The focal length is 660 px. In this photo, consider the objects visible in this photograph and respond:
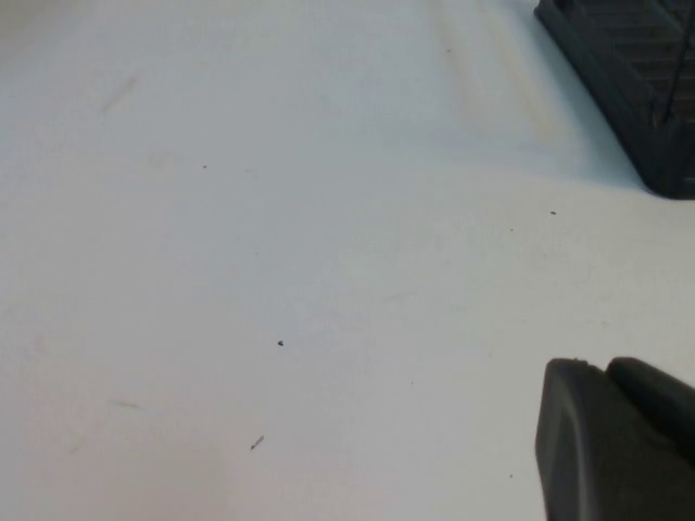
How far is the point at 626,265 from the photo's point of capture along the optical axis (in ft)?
1.012

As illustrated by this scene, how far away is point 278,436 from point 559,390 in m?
0.159

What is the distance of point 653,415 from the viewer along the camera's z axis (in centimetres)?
9.6

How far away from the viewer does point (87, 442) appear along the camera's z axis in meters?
0.247

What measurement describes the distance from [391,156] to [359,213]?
55mm

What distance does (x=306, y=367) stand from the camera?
272mm

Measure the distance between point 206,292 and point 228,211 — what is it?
0.061 m

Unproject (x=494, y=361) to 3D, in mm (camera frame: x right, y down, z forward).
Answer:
(59, 39, 272)

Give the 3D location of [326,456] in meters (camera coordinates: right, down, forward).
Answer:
(-0.009, 0.069, 0.240)

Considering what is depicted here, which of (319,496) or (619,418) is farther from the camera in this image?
(319,496)

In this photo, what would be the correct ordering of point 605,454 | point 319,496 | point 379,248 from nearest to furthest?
point 605,454 < point 319,496 < point 379,248

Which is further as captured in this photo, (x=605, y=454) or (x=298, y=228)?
(x=298, y=228)

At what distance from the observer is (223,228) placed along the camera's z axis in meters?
0.340

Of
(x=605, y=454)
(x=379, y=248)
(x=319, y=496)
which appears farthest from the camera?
(x=379, y=248)

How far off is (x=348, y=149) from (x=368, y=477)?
21.2 centimetres

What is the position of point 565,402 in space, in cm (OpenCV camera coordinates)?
(3.3, 2.1, 10.3)

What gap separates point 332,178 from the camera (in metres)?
0.368

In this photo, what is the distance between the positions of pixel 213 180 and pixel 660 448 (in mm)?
316

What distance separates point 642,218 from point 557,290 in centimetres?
6.8

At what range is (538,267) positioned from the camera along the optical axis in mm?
311

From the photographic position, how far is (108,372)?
0.889ft

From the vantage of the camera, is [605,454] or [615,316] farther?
[615,316]

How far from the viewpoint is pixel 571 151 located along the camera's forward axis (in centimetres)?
37.8
